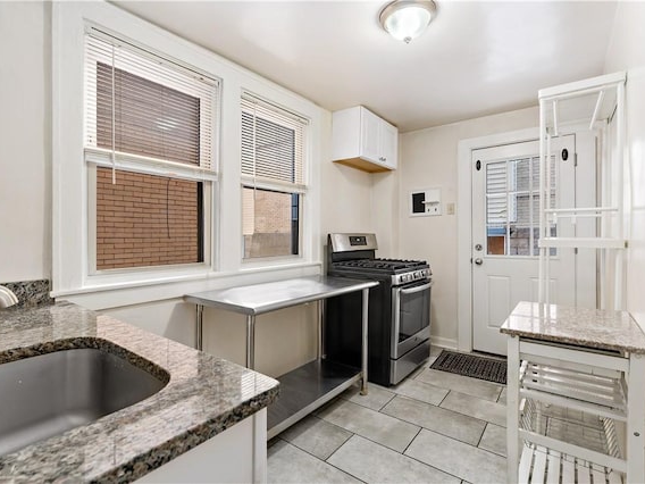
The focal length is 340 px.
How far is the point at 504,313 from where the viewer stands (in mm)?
3385

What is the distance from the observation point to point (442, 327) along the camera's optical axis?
12.3 feet

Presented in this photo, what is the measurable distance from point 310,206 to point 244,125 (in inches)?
35.7

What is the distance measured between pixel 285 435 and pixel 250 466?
163 centimetres

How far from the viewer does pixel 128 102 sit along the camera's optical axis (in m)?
1.91

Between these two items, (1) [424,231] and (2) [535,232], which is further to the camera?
(1) [424,231]

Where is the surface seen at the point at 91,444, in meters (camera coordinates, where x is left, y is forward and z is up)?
(0.34, 0.49, -0.30)

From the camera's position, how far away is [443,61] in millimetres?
2378

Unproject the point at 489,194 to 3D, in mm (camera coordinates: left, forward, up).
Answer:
(-1670, 3461, 471)

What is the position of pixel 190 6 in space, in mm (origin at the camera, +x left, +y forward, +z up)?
(698, 1788, 1242)

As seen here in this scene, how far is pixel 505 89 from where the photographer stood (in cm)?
285

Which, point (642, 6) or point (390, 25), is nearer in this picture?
point (642, 6)

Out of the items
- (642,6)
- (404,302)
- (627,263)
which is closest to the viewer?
(642,6)

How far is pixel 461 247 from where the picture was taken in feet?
11.7

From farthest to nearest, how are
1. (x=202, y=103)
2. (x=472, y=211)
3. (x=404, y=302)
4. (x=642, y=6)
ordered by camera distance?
1. (x=472, y=211)
2. (x=404, y=302)
3. (x=202, y=103)
4. (x=642, y=6)

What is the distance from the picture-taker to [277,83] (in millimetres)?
2713

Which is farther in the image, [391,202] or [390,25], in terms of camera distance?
[391,202]

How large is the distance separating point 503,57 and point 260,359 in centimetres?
272

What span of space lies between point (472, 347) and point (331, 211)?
2016mm

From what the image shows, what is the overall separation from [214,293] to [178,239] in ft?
1.41

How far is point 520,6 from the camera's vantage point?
1810 mm

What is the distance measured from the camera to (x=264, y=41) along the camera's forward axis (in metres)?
2.13

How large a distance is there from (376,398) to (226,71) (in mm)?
2576
